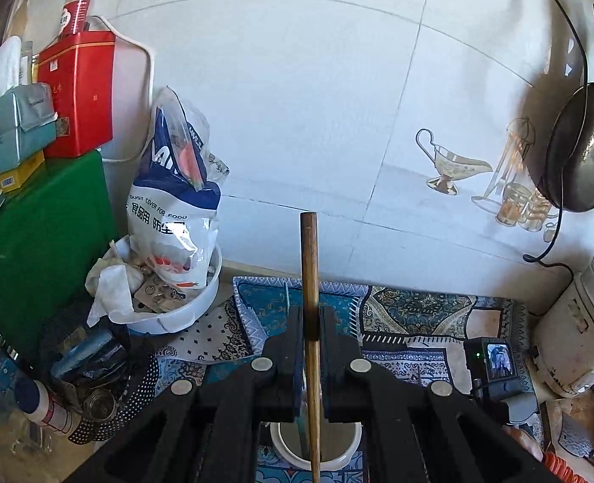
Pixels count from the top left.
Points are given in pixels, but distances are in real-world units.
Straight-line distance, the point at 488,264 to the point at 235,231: 18.1 inches.
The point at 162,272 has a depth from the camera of 12.1 inches.
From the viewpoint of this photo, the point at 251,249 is 17.1 inches away.
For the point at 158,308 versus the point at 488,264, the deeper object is the point at 488,264.
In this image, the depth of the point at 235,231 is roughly 16.4 inches.
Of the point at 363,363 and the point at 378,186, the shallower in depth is the point at 363,363.
